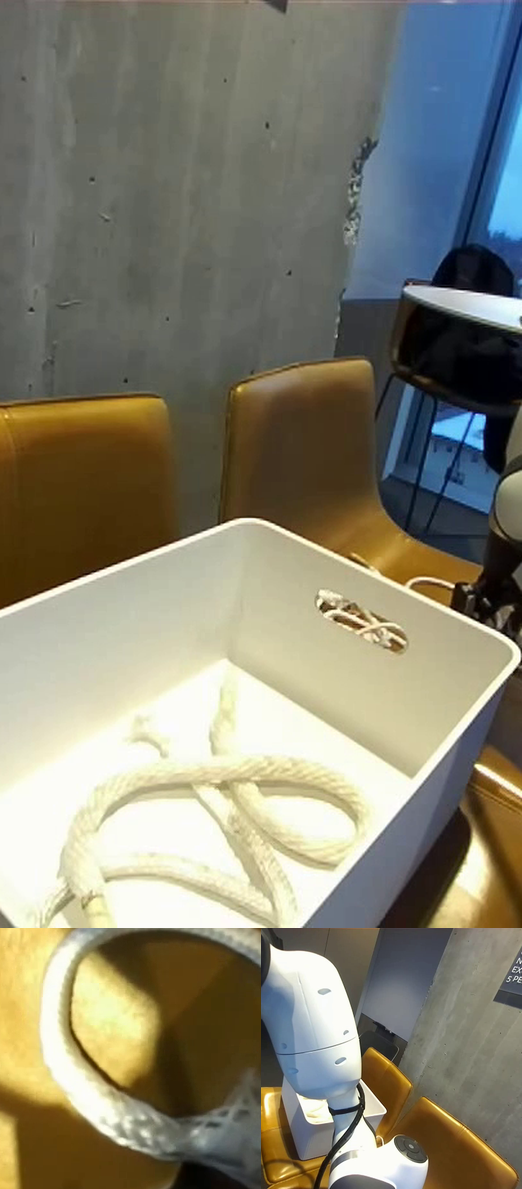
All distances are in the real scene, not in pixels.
Let me check the distance from the spot at pixel (60, 1140) to the spot at pixel (46, 980). No need to be exact. -> 4 cm.
What depth would a depth sensor at the camera report for the spot at pixel (226, 1058)? No need to be exact. -> 14 cm.
How far into the scene is the spot at pixel (73, 1167), counting from the camera? No need to be exact. -> 16 cm.
Give me the range from the camera to the spot at pixel (166, 1100). No need to be exact. -> 15 cm.
Can you tell how far the spot at pixel (60, 1140) is from the camera? No need to be exact. -> 16 cm.
